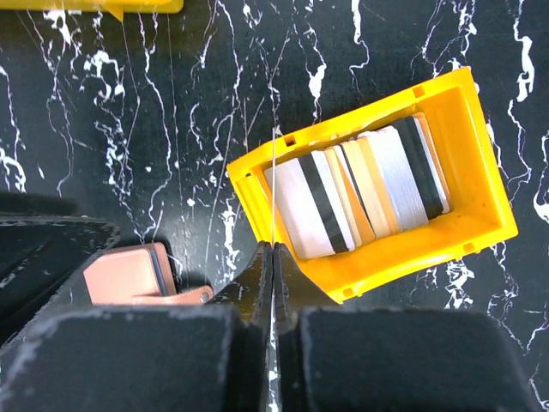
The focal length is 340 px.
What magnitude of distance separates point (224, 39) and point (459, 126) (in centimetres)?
20.1

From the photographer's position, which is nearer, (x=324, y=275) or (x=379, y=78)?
(x=324, y=275)

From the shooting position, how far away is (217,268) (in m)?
0.319

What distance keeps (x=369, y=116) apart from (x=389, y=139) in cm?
6.1

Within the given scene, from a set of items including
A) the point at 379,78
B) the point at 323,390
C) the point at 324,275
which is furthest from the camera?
the point at 379,78

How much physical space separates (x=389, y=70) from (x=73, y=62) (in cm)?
27.7

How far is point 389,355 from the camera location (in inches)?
1.24

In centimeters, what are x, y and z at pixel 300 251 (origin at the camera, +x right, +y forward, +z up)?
(1.9, 28.8, -3.5)

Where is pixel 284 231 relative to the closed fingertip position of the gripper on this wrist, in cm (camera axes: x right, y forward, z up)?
(0.7, 13.9, 0.1)

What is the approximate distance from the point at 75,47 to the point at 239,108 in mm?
154

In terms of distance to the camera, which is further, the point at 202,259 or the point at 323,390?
the point at 202,259

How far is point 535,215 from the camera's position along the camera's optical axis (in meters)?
0.301

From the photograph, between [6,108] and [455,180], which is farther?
[6,108]

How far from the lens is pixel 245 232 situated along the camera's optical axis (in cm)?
31.2

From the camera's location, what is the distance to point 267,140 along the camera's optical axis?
11.77 inches

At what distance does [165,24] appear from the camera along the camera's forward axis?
0.287m

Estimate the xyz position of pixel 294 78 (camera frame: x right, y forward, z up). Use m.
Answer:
(0.014, 0.290, 0.113)

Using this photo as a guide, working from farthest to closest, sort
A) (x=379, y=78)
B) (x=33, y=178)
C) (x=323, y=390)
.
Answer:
(x=33, y=178), (x=379, y=78), (x=323, y=390)

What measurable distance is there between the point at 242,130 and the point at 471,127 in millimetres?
178

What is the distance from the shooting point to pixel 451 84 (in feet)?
0.697

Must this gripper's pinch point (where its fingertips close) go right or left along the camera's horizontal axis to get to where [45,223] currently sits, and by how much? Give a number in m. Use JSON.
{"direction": "left", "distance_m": 0.107}

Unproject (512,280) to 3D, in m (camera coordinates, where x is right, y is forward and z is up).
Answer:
(0.220, 0.312, -0.066)

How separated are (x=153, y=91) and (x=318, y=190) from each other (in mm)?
170

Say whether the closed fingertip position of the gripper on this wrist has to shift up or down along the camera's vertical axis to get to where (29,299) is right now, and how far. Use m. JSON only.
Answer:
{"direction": "down", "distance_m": 0.023}

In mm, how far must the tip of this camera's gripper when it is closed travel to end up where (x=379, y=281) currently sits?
118

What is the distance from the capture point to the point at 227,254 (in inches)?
12.45

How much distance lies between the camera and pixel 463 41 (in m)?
0.281
